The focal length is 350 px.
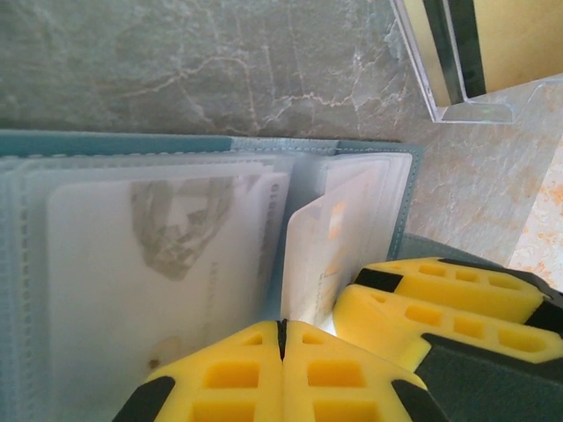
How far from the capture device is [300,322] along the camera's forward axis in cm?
8.9

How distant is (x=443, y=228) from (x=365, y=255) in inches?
4.56

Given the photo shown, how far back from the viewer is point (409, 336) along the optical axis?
9.3 centimetres

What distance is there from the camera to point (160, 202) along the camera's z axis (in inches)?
2.64

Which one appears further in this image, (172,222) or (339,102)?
(339,102)

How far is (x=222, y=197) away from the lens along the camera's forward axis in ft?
0.25

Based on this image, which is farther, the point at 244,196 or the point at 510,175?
the point at 510,175

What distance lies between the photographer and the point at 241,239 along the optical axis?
87 millimetres

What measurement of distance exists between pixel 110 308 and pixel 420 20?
12.4 cm

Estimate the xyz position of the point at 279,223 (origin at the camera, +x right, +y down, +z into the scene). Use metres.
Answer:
(0.001, 0.003, 0.096)

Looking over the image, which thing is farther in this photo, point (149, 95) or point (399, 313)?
point (399, 313)

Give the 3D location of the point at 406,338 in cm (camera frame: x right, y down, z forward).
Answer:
(3.5, 3.4, 9.3)

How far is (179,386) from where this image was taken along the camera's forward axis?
0.198 feet

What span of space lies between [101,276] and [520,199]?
0.47m

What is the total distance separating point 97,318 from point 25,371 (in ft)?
0.04

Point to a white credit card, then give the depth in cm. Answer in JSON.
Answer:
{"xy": [317, 255], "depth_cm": 10.4}

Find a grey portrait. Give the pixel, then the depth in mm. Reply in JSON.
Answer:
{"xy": [175, 229], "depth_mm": 71}

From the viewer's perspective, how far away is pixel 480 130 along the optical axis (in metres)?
0.21

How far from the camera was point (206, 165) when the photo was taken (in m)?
0.07
